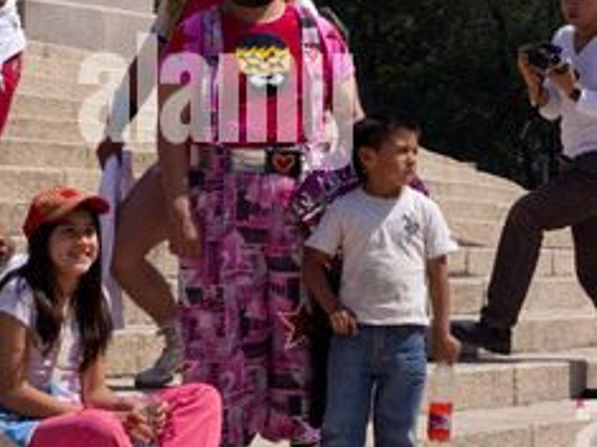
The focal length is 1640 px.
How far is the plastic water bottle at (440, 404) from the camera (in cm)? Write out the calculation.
Edge pixels: (443, 364), (439, 443)
Physical size: about 25.8 cm
Size in pixels = sqrt((443 - 439)^2 + (443 - 364)^2) = 79 px
Distance from the camera = focal length * physical size / size in pixels = 1640 * 25.8 / 79 = 535.6 cm
